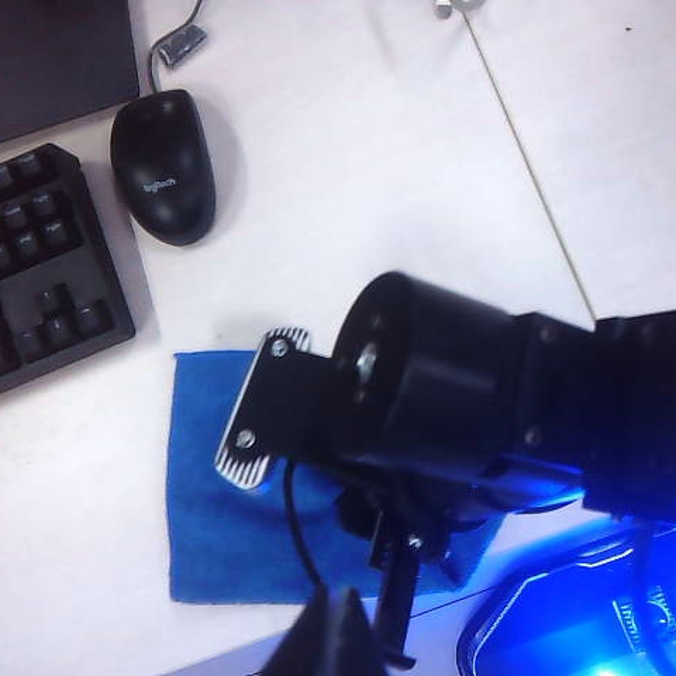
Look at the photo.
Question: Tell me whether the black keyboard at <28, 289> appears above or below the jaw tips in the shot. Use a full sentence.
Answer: In the shot, the black keyboard at <28, 289> is above the jaw tips.

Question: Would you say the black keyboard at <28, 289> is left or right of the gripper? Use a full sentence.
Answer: To center on the black keyboard at <28, 289>, the arm must translate left.

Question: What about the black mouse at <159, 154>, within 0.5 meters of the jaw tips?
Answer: Yes.

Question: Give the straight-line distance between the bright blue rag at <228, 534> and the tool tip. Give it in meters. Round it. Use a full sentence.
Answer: The bright blue rag at <228, 534> lies roughly 0.32 meters from the fingertips.

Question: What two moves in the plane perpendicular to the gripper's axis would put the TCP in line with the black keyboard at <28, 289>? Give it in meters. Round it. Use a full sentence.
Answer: It's 0.23 meters left and 0.09 meters down in the gripper's frame.

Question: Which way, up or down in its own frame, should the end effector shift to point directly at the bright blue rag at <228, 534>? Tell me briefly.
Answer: The gripper should go down.

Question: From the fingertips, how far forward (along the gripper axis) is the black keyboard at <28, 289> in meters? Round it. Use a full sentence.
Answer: The forward distance from the fingertips along the gripper's axis to the black keyboard at <28, 289> is 0.30 meters.

